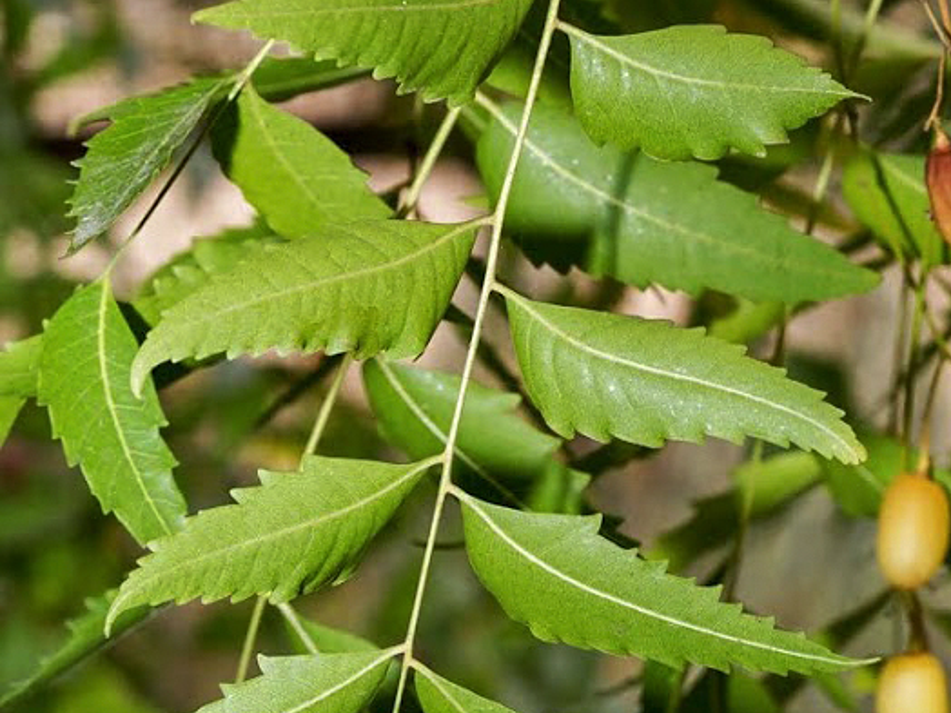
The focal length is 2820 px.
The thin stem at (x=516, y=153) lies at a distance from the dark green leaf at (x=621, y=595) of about 7 centimetres.
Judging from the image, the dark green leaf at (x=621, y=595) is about 6 centimetres long.
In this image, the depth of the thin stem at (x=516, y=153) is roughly 45 centimetres.
